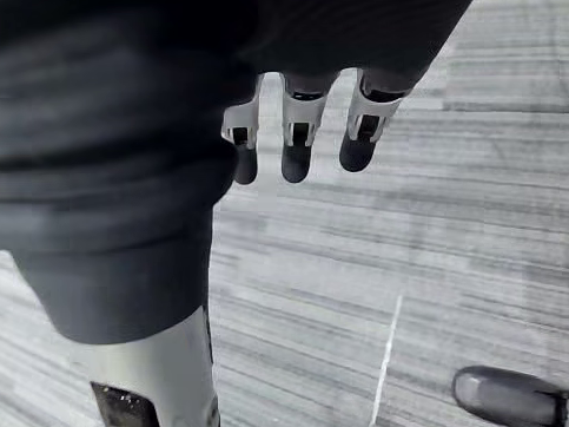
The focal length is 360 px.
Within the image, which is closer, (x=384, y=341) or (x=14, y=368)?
(x=384, y=341)

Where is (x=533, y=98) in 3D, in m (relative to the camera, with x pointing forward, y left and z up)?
(0.623, -0.392, 0.180)

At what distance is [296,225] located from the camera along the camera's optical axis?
27.03 inches

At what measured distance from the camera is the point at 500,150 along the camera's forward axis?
24.20 inches

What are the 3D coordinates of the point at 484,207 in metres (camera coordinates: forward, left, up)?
(0.595, -0.311, 0.008)

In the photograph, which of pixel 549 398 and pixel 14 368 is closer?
pixel 549 398

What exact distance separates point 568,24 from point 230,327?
765 mm

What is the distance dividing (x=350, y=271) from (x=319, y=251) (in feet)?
0.22

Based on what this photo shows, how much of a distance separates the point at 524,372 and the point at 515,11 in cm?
59.3

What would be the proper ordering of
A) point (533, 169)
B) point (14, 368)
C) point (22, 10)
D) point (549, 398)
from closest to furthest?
point (22, 10) → point (549, 398) → point (533, 169) → point (14, 368)

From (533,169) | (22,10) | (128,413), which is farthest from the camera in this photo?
(533,169)

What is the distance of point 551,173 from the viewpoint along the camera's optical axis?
1.907 ft

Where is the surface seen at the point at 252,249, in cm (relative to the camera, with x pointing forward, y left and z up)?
(69.8, 6.4, -7.2)

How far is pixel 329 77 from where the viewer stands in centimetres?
10.9

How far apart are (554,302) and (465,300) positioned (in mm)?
108

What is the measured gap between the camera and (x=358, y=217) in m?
0.65

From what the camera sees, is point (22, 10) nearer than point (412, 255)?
Yes

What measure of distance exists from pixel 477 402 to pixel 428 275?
0.619 ft

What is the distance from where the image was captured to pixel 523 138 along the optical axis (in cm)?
61.0

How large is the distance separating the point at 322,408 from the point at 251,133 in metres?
0.54

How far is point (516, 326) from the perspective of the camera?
52.9 centimetres

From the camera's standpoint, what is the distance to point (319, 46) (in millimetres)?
73

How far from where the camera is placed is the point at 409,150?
2.174 ft
